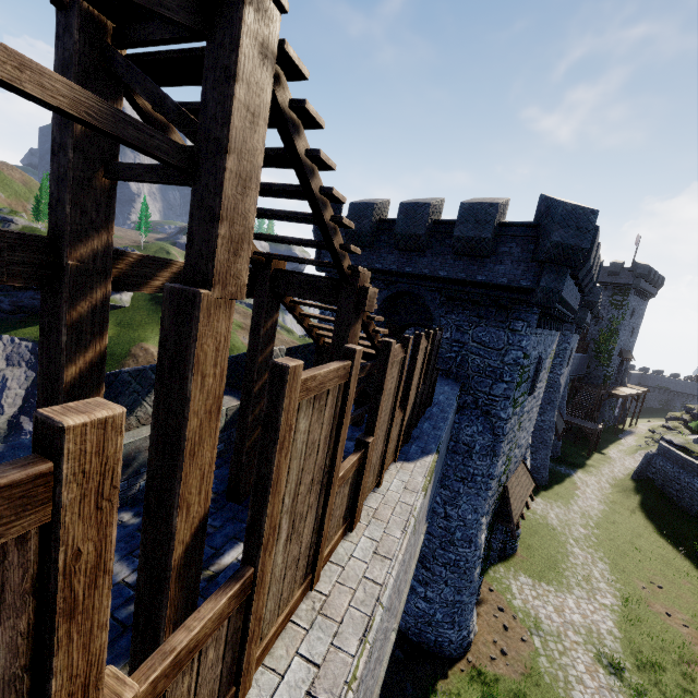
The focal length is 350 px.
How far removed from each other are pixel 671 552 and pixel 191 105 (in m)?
34.6

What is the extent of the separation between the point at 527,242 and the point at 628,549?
23.6 meters

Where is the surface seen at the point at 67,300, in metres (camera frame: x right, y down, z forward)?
(-2.21, -0.38, 2.74)

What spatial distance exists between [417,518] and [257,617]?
3.23 metres

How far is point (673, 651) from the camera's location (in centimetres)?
1573

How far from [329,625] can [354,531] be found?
1196mm

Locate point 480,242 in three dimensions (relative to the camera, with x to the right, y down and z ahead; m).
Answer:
(4.62, -3.74, 12.27)

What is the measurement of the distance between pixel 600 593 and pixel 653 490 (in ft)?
54.5

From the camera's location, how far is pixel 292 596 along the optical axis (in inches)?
111

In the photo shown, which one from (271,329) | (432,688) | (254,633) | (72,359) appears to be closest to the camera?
(254,633)

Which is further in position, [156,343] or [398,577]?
[156,343]

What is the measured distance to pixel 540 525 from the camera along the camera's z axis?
78.3 ft

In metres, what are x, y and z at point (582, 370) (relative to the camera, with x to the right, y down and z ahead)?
(31.84, 2.89, 47.50)

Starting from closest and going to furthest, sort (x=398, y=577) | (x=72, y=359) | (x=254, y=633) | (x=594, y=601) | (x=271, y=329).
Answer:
(x=254, y=633) < (x=72, y=359) < (x=398, y=577) < (x=271, y=329) < (x=594, y=601)

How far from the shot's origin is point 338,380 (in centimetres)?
260

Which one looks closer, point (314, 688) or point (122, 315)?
point (314, 688)

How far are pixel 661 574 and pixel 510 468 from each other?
14098mm

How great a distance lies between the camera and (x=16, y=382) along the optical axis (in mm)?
33594

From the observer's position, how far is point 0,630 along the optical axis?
0.84 metres

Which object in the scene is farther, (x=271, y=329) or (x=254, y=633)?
(x=271, y=329)

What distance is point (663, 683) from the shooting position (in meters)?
14.2

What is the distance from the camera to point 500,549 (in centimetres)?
2005

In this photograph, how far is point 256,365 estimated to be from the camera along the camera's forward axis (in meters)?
5.29
